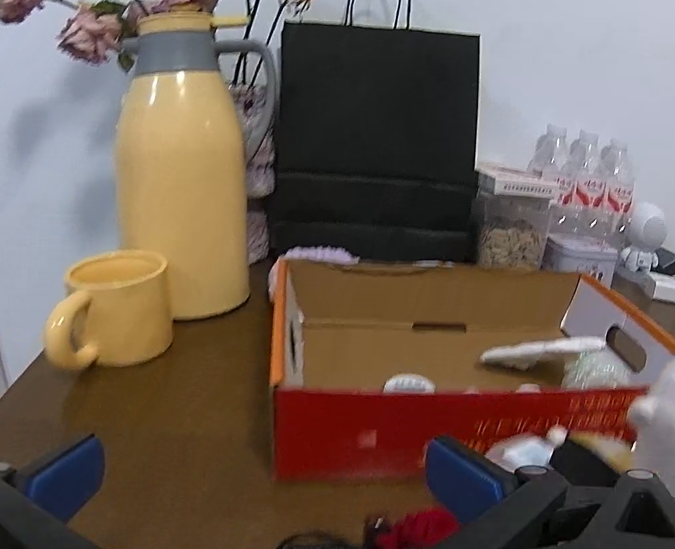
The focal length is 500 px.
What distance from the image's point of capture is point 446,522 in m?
0.217

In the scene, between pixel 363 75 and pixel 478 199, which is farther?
pixel 478 199

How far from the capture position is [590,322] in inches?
18.32

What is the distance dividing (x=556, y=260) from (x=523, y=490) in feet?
2.088

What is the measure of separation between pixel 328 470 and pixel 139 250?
0.987 feet

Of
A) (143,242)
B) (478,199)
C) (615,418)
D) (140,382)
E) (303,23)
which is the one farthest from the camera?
(478,199)

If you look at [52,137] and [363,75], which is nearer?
[363,75]

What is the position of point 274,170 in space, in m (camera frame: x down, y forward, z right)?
(-0.133, 0.622, -0.078)

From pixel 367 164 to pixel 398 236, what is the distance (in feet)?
0.331

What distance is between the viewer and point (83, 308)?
361 millimetres

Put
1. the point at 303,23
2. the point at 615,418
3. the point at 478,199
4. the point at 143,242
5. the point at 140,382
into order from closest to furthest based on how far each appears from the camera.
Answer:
the point at 615,418
the point at 140,382
the point at 143,242
the point at 303,23
the point at 478,199

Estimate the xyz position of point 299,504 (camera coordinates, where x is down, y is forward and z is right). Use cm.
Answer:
(13.3, 26.5, -2.0)

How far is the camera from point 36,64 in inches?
25.06

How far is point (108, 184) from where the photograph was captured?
0.711m

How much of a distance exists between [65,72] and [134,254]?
42.7cm

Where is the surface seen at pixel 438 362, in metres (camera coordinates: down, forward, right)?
(0.078, 0.438, 0.092)

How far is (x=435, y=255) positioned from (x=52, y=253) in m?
0.616

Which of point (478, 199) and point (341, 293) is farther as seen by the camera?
point (478, 199)

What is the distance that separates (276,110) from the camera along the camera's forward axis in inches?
23.85

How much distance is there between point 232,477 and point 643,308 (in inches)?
24.37

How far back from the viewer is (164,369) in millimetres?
395

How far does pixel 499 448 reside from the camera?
231 millimetres

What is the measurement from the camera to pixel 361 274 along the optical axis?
477mm
